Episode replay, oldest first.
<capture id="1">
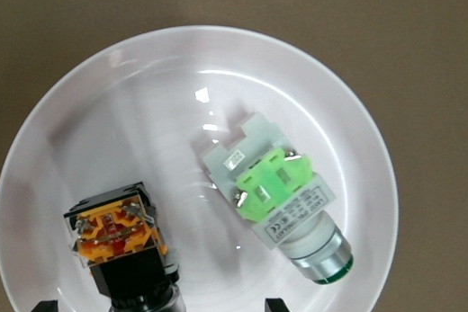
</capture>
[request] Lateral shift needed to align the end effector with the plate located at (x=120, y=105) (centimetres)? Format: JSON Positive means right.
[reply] {"right_cm": -2}
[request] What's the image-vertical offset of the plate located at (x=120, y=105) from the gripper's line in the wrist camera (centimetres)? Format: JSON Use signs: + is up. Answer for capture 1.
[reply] {"up_cm": 9}
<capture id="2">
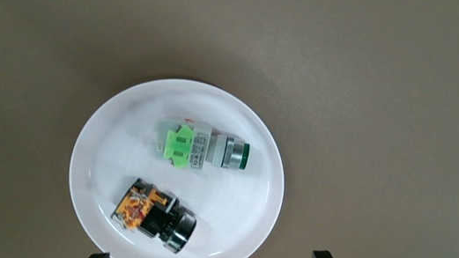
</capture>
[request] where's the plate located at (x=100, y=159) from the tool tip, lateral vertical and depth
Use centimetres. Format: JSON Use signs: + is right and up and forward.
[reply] {"right_cm": -11, "up_cm": 2, "forward_cm": 14}
